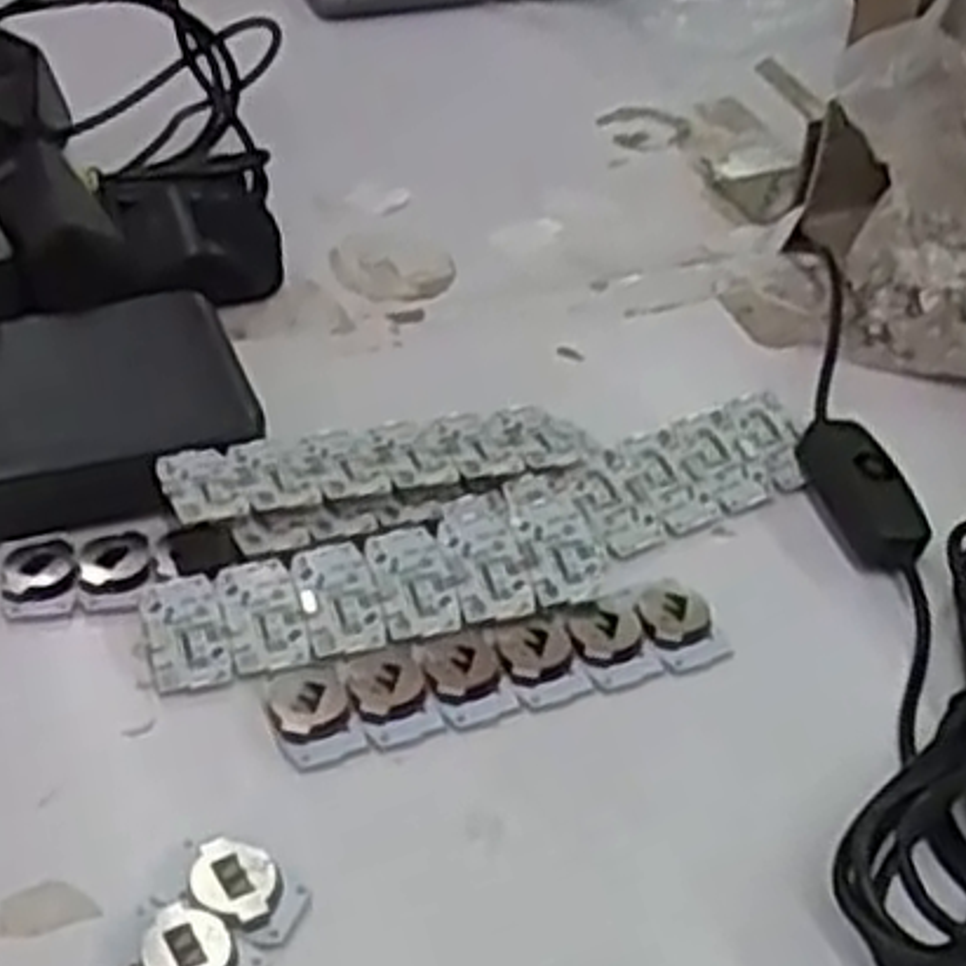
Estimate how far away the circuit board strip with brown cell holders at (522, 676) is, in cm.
35.2
